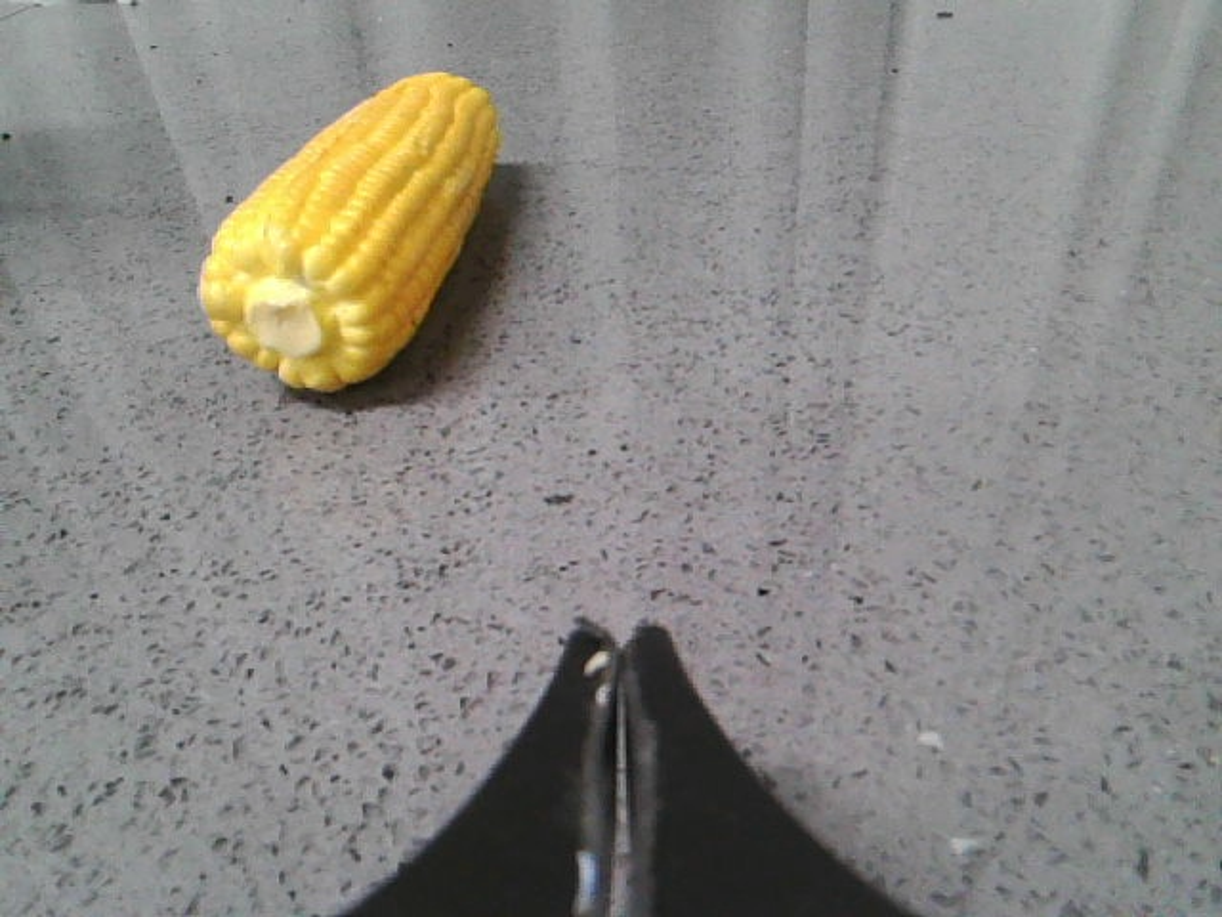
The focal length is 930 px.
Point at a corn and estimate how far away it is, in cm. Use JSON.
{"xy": [354, 228], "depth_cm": 21.7}
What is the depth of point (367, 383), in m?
0.244
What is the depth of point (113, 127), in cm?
41.7
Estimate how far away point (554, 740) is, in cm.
8.2
